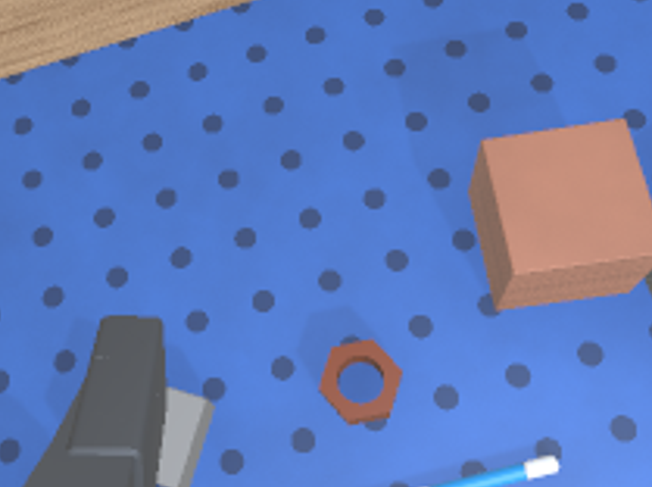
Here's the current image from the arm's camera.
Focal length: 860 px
From where this photo was taken, how far away is the cube at pixel (563, 213), in centimeters? Roughly is fine. Leave out the unit.

35

Is the separation between the nut at pixel (379, 363) and the camera under 80 cm? Answer yes or no.

Yes.

how far is the point at (481, 42) from the cube at pixel (563, 213) in real life
(in centimeters) Roughly is fine. Leave out the unit.

13

Compute the norm of the vector from the nut at pixel (379, 363) to the point at (120, 160). (in centimeters) Roughly is fine. Leave out the unit.

17

Distance of the point at (251, 229) from the lens, in centimeters? Roughly is fine. Leave out the unit.

42

How far does the point at (120, 160) lie from the point of view of this shot, in centimeters? Roughly is fine. Leave out the unit.

44

Are the camera and the point at (481, 42) separated by more than 20 cm? Answer yes or no.

Yes.

